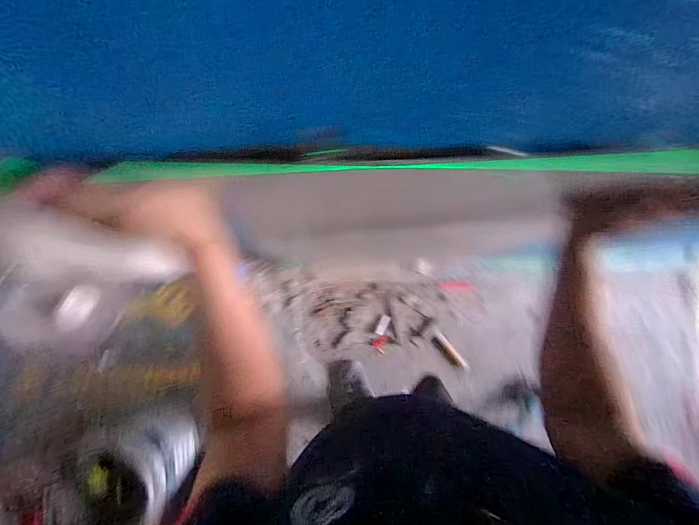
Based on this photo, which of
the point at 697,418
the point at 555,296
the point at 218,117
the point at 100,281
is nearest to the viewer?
the point at 555,296

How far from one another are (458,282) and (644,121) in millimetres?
830

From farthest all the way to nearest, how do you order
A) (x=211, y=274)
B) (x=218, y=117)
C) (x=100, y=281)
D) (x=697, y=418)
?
(x=697, y=418), (x=100, y=281), (x=218, y=117), (x=211, y=274)

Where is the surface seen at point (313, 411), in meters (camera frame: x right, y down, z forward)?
(-0.136, 0.557, 1.265)

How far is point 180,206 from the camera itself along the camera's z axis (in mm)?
303

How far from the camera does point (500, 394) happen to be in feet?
4.086

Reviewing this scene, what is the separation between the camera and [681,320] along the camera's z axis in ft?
4.129

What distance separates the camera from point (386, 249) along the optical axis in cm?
131.1

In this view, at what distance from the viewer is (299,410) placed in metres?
1.258

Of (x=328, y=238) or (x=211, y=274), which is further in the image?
(x=328, y=238)

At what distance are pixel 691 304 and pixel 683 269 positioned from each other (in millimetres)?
133

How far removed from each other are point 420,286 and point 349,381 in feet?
1.507

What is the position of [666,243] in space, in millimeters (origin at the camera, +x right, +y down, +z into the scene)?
(1174, -71, 1250)

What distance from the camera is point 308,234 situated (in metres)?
1.296

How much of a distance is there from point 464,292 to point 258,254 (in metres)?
0.796

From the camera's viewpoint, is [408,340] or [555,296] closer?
[555,296]

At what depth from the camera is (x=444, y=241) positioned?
1.283 meters

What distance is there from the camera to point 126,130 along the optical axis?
0.555 m

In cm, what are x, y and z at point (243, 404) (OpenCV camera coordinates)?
(-10.9, 14.7, 35.0)

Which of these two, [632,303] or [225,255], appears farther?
[632,303]

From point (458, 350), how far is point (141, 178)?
4.143ft

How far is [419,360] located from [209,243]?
3.778ft

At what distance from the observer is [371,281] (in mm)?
1334
